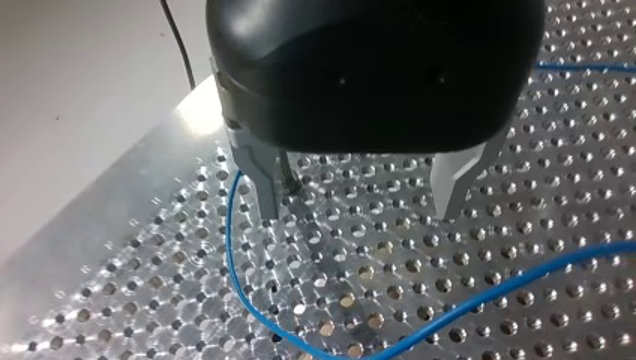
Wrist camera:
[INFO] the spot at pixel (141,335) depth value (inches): 10
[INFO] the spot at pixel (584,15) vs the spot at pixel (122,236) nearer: spot at pixel (122,236)
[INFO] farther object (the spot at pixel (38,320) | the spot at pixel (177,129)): spot at pixel (177,129)
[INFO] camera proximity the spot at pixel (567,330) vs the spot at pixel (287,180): spot at pixel (567,330)
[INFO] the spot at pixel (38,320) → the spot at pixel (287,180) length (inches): 7
